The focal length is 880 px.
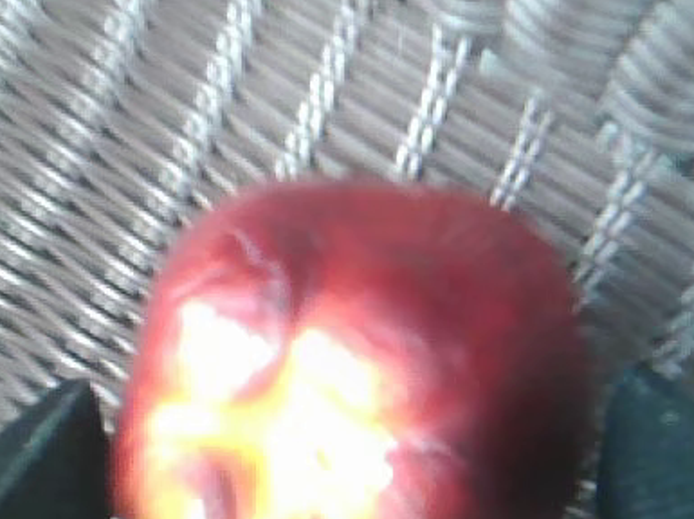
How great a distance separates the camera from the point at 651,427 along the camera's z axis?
0.10 metres

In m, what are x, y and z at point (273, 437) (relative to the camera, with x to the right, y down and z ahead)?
(-0.008, 0.019, 0.095)

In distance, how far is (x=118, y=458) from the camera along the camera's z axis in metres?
0.11

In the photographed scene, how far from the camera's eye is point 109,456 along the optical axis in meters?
0.12

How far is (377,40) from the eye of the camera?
0.16m

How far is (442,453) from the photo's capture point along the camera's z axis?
91mm

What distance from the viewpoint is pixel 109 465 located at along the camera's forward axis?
119mm

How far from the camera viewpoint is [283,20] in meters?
0.17

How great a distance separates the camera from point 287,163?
0.559 feet
